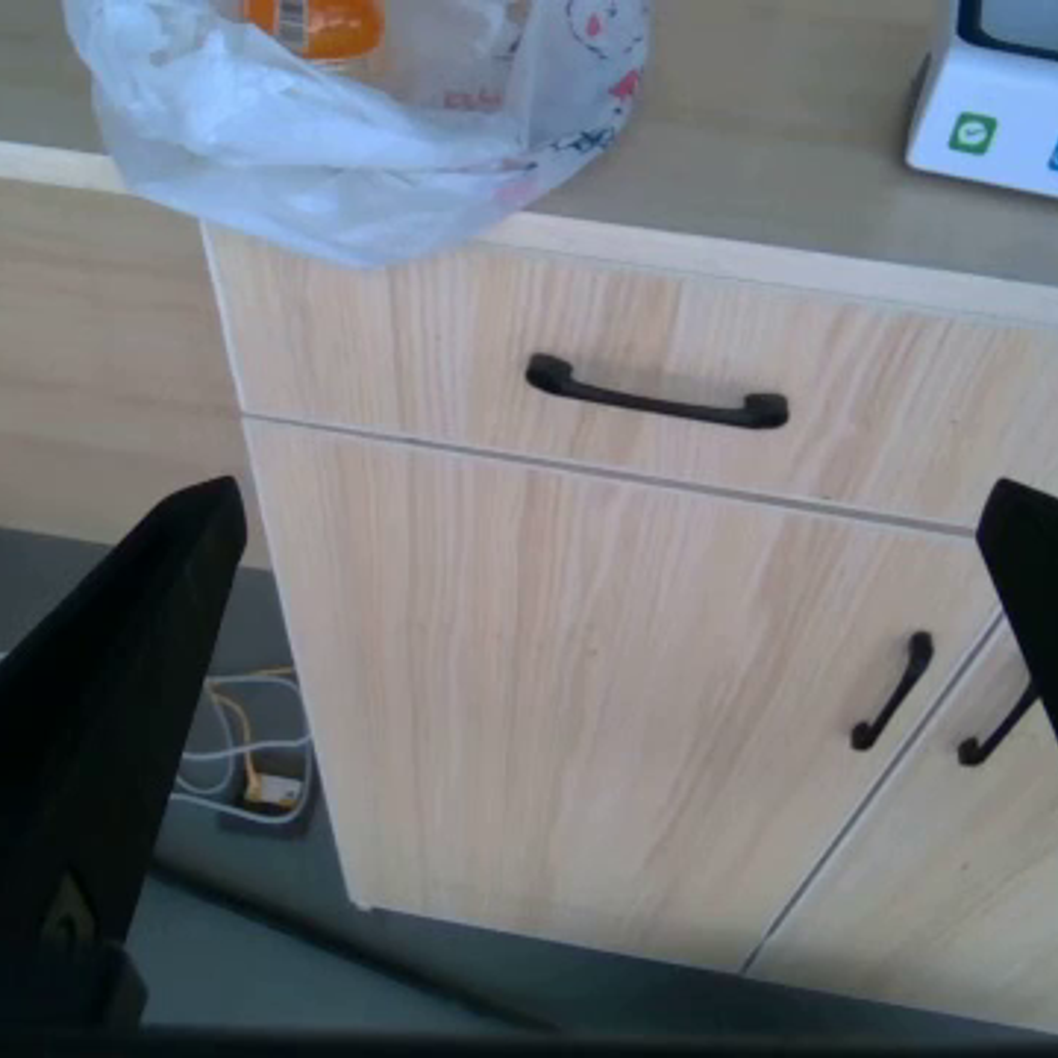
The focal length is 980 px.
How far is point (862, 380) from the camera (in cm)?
44.9
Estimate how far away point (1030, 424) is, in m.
0.45
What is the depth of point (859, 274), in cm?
40.7
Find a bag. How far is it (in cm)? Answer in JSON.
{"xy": [362, 171], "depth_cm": 35.7}
